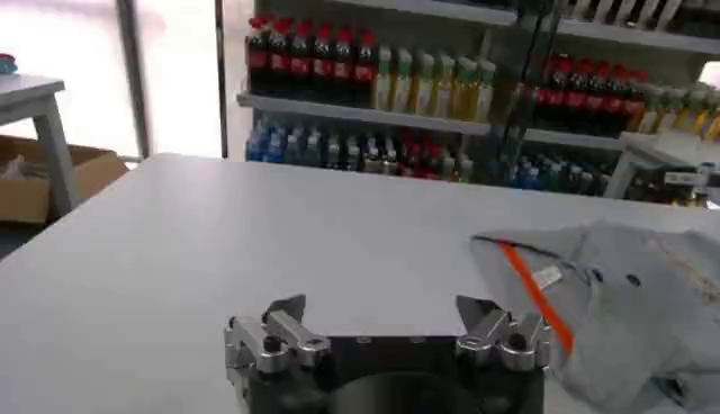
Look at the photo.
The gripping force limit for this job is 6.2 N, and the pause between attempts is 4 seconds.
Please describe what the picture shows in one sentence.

A robot gripper faces a white table on which a crumpled grey garment lies to the right, with shelves of bottled drinks in the background.

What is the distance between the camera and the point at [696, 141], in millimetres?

1084 mm.

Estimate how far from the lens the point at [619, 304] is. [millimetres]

329 mm.

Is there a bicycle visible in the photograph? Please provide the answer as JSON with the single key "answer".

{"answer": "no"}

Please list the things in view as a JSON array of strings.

["white table", "grey garment with an orange strip", "robot gripper", "shelves", "bottles", "cardboard box"]

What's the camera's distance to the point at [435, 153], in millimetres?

1387 mm.

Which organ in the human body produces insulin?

The pancreas

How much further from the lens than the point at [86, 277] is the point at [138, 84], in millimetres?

1537 mm.

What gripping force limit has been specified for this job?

The gripping force limit is 6.2 N.

